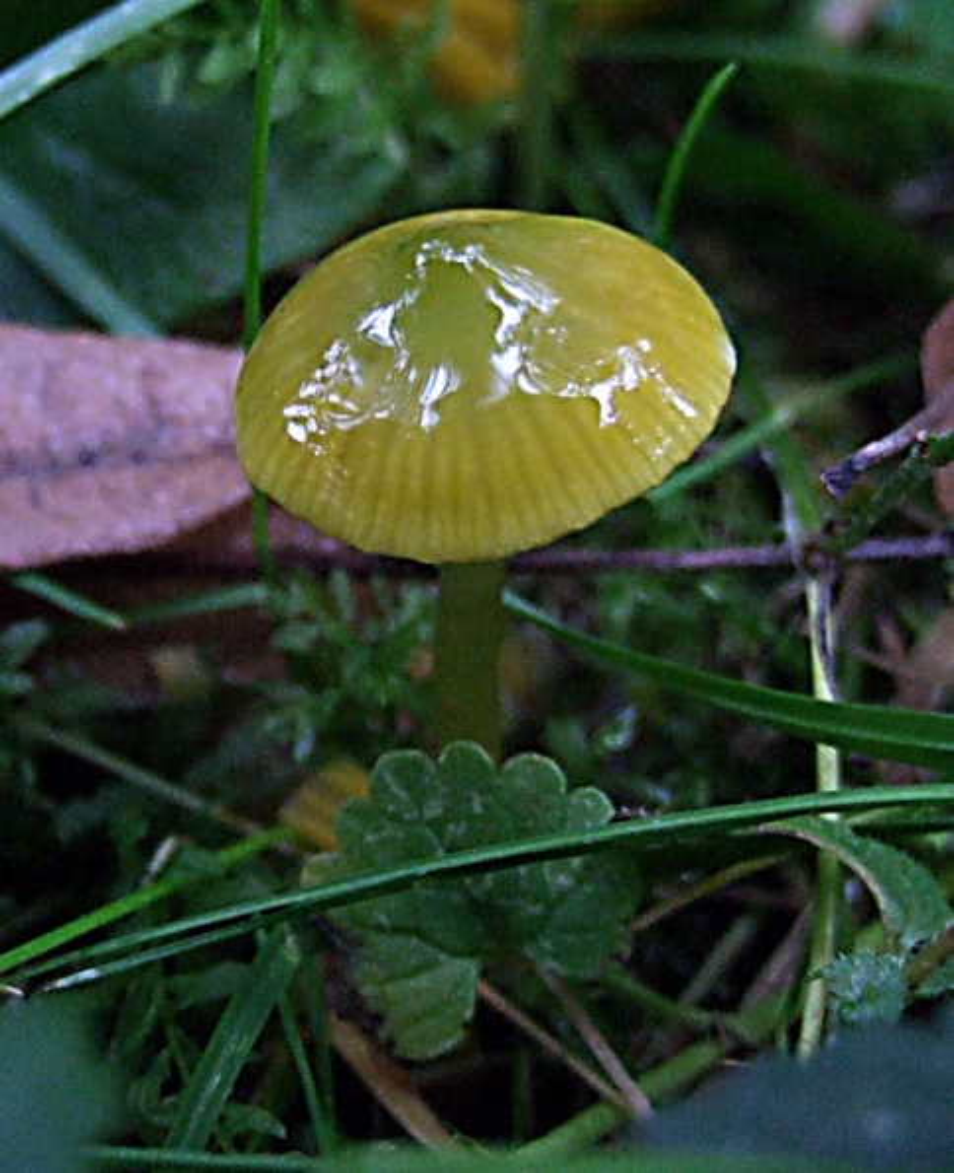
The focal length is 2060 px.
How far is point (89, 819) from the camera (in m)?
0.113
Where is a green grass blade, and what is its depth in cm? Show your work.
Pixel: (233, 1043)
Edges: (176, 1148), (286, 935)
Span in pixels = sqrt((286 - 176)^2 + (1148 - 935)^2) = 240 px
Real span ≈ 1.1 cm
Depth = focal length * real span / span in pixels = 2060 * 1.1 / 240 = 9.4 cm
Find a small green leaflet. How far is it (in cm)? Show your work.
Pixel: (476, 903)
Edges: (357, 970), (602, 793)
Span in pixels = sqrt((602 - 357)^2 + (970 - 793)^2) = 302 px
Real span ≈ 1.4 cm
Depth = focal length * real span / span in pixels = 2060 * 1.4 / 302 = 9.5 cm
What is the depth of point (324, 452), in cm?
9.3
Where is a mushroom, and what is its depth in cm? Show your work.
Pixel: (477, 403)
Edges: (296, 513), (690, 276)
Span in pixels = sqrt((690 - 296)^2 + (513 - 276)^2) = 460 px
Real span ≈ 2.1 cm
Depth = focal length * real span / span in pixels = 2060 * 2.1 / 460 = 9.4 cm
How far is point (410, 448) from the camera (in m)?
0.091
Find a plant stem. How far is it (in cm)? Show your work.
Pixel: (826, 860)
Edges: (807, 1057), (822, 580)
Span in pixels = sqrt((822 - 807)^2 + (1057 - 580)^2) = 477 px
Real span ≈ 2.3 cm
Depth = focal length * real span / span in pixels = 2060 * 2.3 / 477 = 9.9 cm
